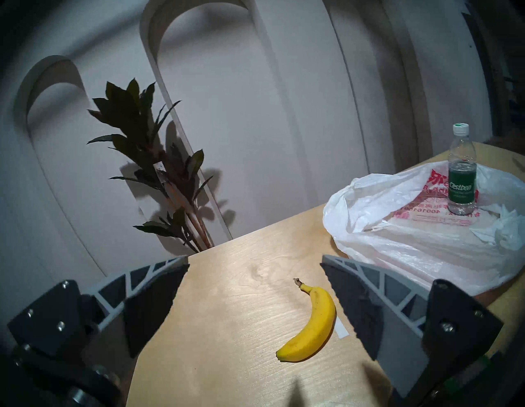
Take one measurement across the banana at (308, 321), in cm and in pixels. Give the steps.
Physical size ≈ 11.1 cm
Opposite edges: (300, 361), (317, 286)
Apparent size = sqrt((317 - 300)^2 + (361 - 286)^2) = 77 px
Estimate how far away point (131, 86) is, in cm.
90.3
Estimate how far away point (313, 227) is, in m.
0.512
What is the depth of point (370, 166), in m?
1.845
